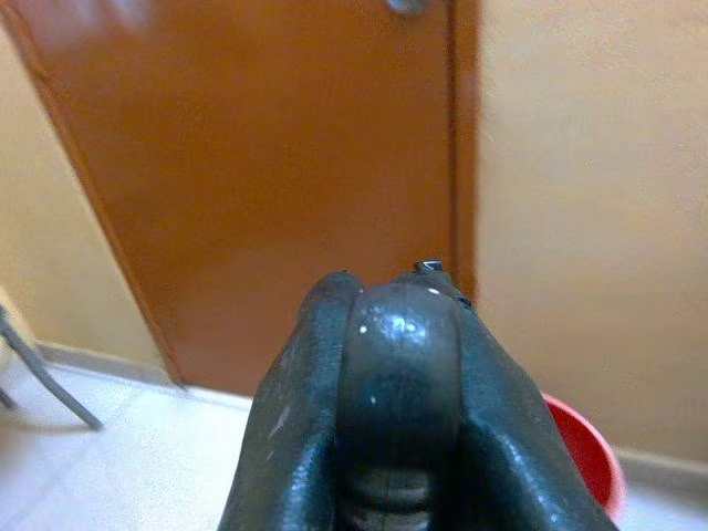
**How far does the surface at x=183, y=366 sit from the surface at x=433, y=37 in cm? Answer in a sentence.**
They're about 101.3 cm apart.

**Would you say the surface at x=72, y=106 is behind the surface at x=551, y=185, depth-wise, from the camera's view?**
yes

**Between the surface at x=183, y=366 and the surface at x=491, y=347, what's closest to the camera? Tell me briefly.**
The surface at x=491, y=347, it seems.

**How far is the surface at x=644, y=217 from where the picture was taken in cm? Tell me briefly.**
61.7 cm from the camera.

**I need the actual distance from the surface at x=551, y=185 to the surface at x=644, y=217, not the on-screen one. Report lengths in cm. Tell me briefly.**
Looks like 13.0 cm.

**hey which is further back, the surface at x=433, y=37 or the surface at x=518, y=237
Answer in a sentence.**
The surface at x=518, y=237 lies farther out.

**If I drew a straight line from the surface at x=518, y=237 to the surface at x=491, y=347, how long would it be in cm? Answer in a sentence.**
I'd say 67.6 cm.

